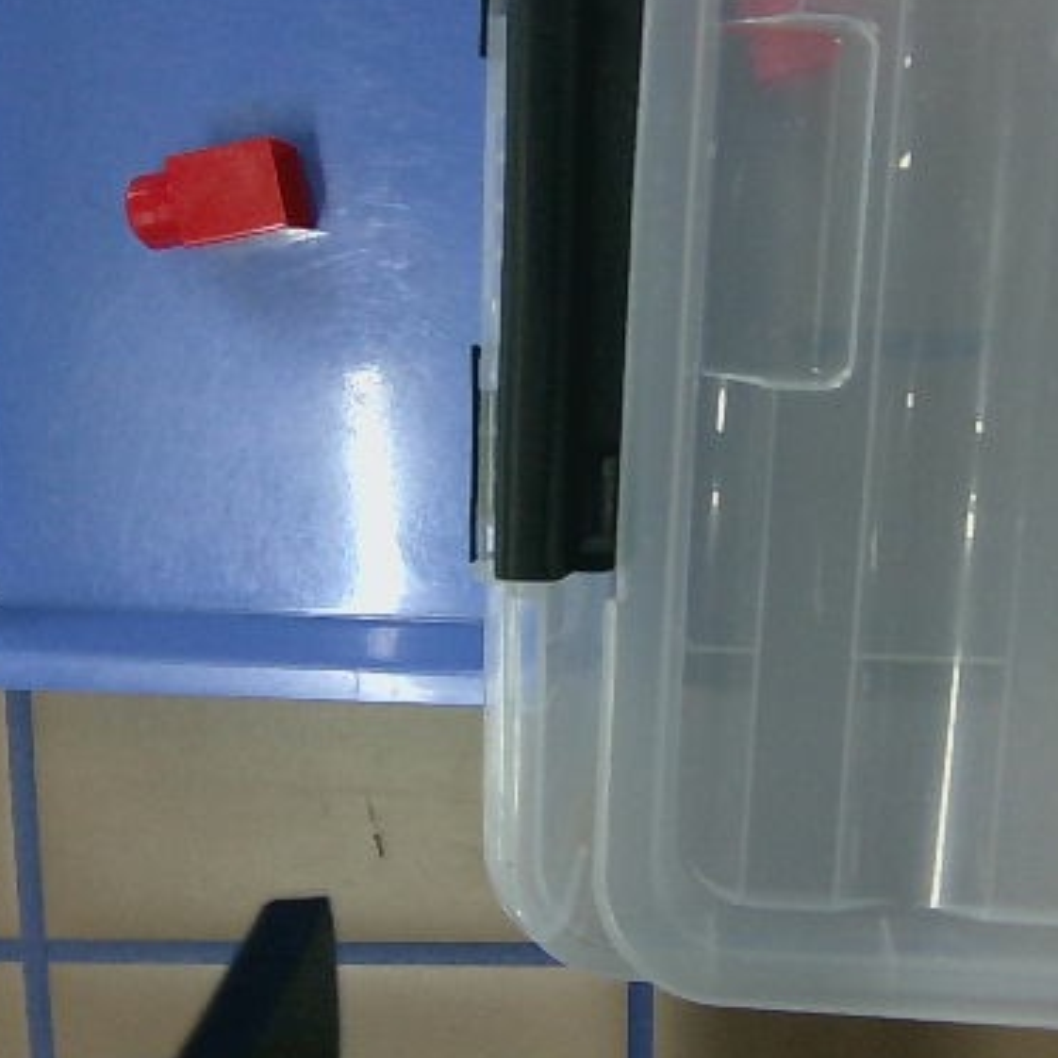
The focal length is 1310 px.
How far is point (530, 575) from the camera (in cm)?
30.7
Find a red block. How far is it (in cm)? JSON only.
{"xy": [230, 190], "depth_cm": 44.6}
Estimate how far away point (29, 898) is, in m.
0.510
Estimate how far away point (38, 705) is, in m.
0.498
